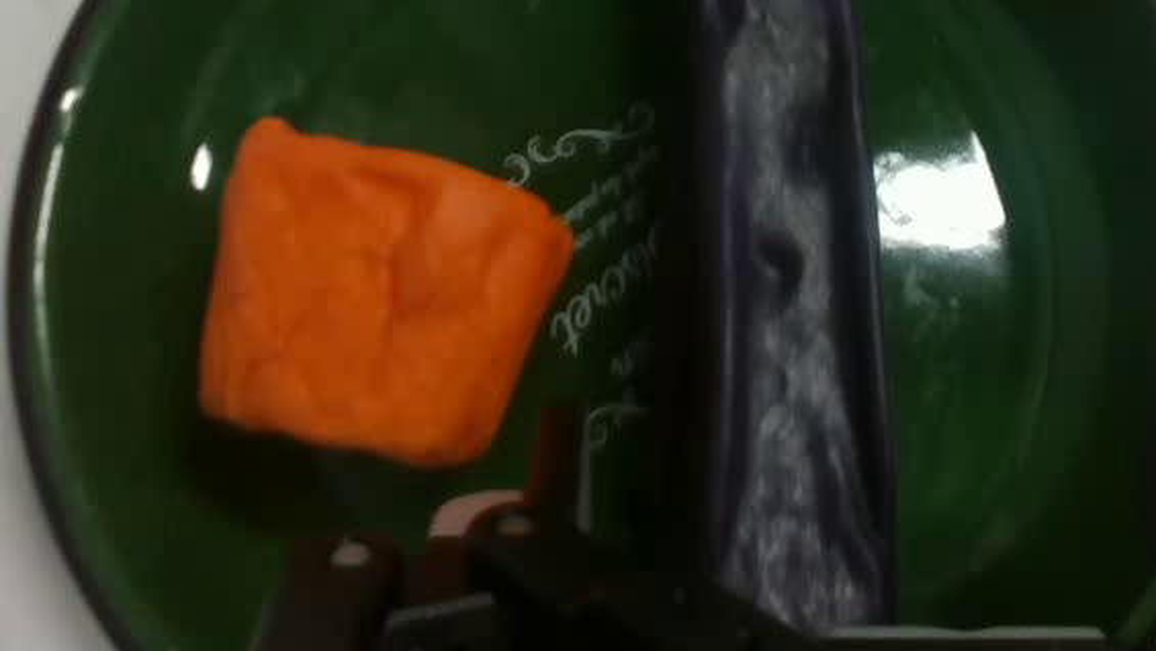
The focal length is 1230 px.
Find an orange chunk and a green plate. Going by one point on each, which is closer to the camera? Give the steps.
Orange chunk: at (381, 314), depth ≈ 19.0 cm
Green plate: at (1062, 7), depth ≈ 25.4 cm
Compare the depths: 19.0 < 25.4
Closer to the camera: orange chunk
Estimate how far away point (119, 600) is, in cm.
20.4
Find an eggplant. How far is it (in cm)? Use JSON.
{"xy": [782, 252], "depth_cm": 20.6}
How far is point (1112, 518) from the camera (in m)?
0.233
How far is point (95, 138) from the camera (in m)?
0.224
